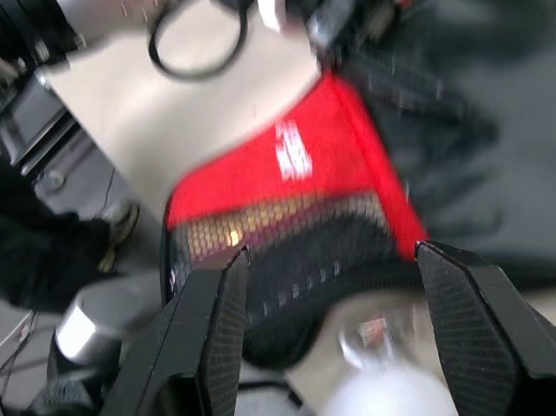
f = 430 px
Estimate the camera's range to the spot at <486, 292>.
Approx. 7.3 centimeters
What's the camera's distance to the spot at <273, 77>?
Approx. 28.7 centimeters
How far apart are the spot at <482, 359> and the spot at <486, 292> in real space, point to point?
Approx. 1.2 centimeters
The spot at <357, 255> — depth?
Approx. 19.9 centimeters
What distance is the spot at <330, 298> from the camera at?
Approx. 19.7 centimeters
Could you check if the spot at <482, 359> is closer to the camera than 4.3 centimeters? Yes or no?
No
